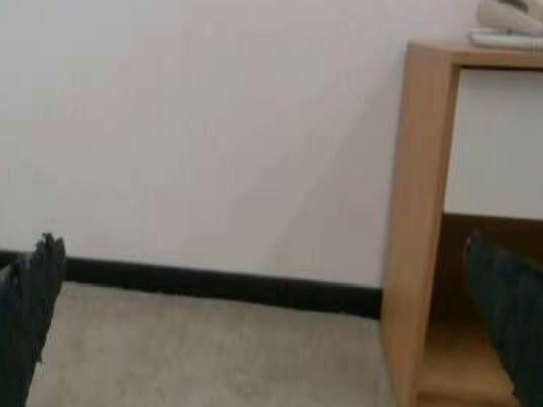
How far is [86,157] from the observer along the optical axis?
1.058 meters

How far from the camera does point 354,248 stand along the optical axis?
1.053 meters

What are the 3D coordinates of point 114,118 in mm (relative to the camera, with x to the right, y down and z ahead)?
(-331, -134, 1033)

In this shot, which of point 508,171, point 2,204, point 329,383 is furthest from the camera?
point 2,204

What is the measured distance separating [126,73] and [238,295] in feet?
1.401

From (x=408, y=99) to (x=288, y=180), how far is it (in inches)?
10.28

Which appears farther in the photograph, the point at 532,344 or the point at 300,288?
the point at 300,288

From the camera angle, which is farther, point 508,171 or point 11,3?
point 11,3

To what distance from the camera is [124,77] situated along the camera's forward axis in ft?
3.316

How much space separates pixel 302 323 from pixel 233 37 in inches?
17.92

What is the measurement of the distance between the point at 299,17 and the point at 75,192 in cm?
55.9

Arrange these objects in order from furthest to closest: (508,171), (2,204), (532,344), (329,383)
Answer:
(2,204) > (329,383) > (508,171) > (532,344)

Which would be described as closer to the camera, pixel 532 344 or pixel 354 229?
pixel 532 344

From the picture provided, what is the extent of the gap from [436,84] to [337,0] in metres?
0.287

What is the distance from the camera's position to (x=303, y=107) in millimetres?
995

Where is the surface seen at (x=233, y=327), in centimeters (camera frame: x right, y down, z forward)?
(-8.0, 19.4, 101.3)

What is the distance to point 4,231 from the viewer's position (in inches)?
44.02

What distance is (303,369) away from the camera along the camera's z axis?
0.909 m

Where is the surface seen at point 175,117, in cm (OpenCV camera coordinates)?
(-19.9, -13.2, 102.0)

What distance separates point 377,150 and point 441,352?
32.2cm

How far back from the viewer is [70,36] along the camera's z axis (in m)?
1.000

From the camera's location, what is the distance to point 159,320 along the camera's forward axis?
3.331ft

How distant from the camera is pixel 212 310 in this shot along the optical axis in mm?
1062
